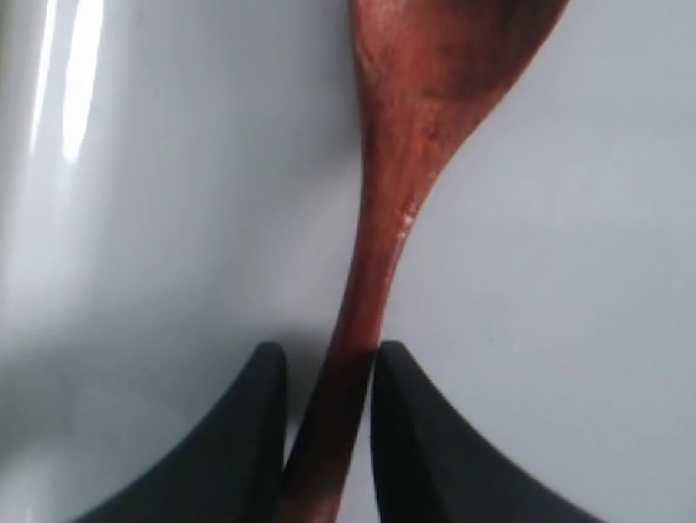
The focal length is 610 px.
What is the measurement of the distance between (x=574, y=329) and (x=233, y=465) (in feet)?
0.293

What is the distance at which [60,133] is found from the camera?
0.373ft

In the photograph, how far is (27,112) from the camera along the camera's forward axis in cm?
11.1

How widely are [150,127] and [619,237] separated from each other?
10.2 centimetres

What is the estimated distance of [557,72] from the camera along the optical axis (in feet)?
0.416

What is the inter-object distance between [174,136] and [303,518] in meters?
0.075

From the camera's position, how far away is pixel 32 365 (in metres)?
0.121

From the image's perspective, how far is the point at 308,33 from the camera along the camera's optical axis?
0.390 feet

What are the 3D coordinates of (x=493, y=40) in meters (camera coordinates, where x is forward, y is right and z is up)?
(0.115, 0.028, 0.042)

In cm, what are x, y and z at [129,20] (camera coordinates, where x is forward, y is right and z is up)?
(11.4, -4.1, 4.6)

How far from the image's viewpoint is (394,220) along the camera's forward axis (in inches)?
4.30

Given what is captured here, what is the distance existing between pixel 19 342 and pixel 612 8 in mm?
137

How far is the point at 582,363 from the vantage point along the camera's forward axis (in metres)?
0.139

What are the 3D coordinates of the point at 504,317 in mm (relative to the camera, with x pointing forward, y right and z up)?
(135, 34, -12)

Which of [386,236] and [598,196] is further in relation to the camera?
[598,196]

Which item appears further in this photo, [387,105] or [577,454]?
[577,454]

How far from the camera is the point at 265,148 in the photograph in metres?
0.121

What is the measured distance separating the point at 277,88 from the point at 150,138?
1.06 inches

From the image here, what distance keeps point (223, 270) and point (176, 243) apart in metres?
0.011

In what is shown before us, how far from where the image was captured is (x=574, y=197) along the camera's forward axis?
5.20 inches

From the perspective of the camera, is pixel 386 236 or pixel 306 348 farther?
pixel 306 348
